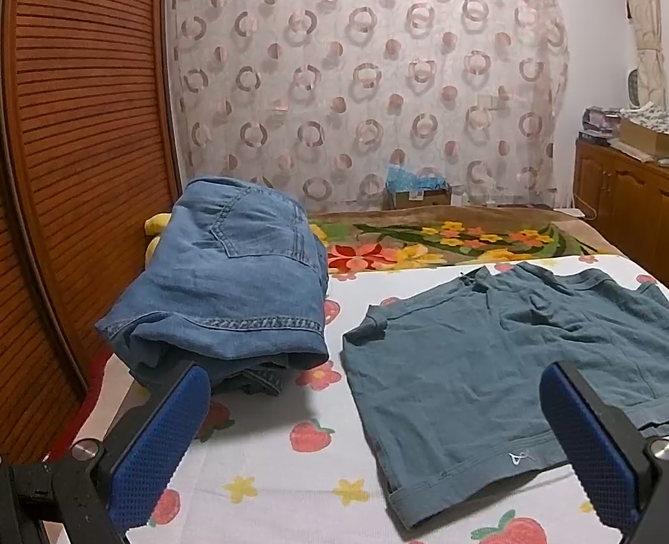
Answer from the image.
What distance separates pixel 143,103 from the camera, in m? Roughly 1.048 m
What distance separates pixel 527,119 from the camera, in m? Roughly 1.916 m
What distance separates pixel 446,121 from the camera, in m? Roughly 2.004 m
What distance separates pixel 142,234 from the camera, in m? Roughly 1.081 m
